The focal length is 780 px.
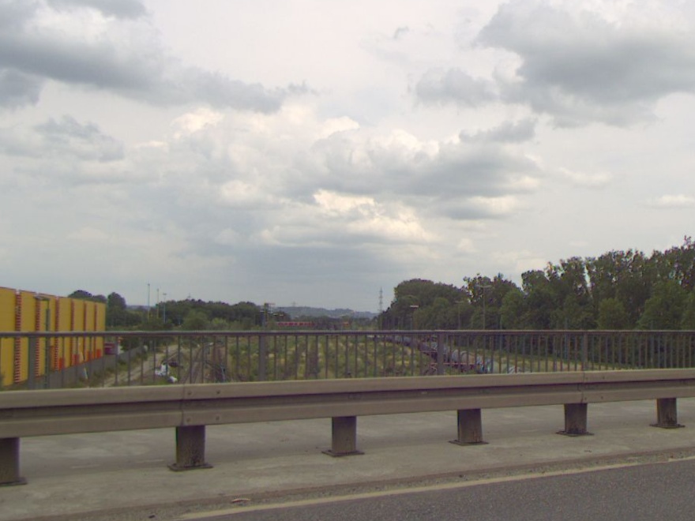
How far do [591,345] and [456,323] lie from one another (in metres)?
2.40

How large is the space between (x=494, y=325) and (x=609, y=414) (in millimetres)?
2461

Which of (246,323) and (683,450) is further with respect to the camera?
(246,323)

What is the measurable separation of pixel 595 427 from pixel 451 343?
302 cm

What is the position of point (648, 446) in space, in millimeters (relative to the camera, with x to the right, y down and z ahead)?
(2833, 1687, 7043)

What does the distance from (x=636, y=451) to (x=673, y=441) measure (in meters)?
0.61

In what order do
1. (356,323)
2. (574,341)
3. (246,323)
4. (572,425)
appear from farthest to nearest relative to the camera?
(574,341) > (356,323) > (246,323) > (572,425)

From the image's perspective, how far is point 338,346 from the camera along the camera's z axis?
9690mm

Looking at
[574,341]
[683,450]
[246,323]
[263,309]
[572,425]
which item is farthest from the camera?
[263,309]

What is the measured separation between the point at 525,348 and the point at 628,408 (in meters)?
2.10

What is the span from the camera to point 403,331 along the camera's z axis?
1010 cm

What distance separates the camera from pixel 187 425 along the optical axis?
613cm

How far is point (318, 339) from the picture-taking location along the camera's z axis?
9713mm

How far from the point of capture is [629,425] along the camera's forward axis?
786 cm

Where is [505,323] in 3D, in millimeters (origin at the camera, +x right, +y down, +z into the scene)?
(2209, 854, 10733)

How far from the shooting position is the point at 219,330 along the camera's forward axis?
9155 millimetres

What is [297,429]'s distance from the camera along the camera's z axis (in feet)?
25.0

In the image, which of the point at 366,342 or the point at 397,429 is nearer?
the point at 397,429

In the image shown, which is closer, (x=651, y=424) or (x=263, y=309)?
(x=651, y=424)

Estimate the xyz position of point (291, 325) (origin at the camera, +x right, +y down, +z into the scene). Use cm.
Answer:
(-67, 76, 947)

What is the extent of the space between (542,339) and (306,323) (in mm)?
3690

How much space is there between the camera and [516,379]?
7.32 metres

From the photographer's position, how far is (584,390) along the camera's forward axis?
7518 millimetres
